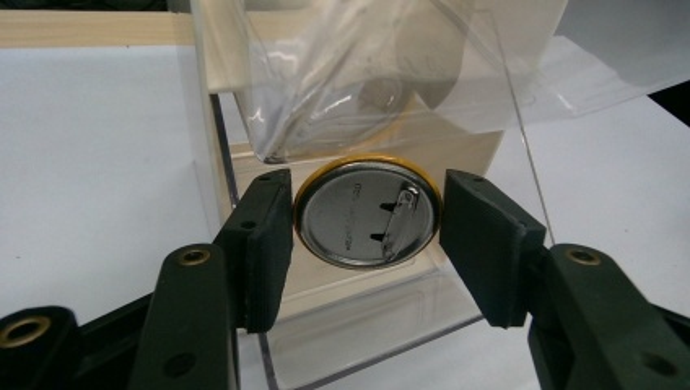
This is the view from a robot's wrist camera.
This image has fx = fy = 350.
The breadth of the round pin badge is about 0.043 metres.
